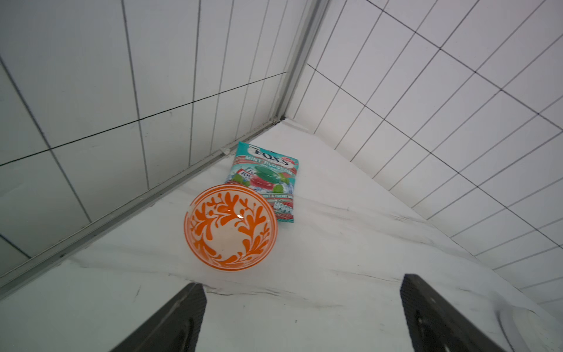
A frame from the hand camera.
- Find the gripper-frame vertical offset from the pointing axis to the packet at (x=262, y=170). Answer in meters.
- Move the gripper 0.067 m down.
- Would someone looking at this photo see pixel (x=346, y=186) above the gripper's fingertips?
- Yes.
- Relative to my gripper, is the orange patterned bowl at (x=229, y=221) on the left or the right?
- Looks like left.
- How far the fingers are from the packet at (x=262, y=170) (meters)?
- The packet at (x=262, y=170) is 0.282 m away.
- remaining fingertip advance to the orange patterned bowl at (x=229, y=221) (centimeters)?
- Close to 16.2 cm.
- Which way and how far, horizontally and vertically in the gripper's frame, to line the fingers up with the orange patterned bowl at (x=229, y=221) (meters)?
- You'd move 0.088 m left and 0.093 m down.
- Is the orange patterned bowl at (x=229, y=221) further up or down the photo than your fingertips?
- In the photo, the orange patterned bowl at (x=229, y=221) appears further up.
